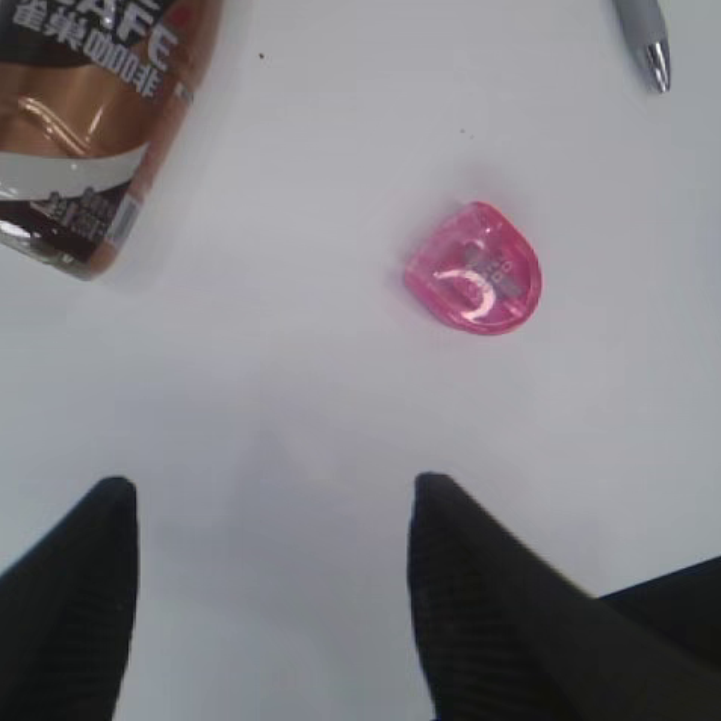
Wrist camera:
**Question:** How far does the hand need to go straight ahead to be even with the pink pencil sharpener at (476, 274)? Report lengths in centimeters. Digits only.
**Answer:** 13.1

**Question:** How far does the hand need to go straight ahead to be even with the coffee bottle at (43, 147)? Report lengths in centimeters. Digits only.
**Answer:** 8.2

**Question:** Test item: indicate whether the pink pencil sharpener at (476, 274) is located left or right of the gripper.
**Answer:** right

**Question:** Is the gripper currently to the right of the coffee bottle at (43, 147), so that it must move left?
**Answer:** Yep.

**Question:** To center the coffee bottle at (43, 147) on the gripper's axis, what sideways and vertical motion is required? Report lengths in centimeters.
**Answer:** 5.5 left, then 5.0 up

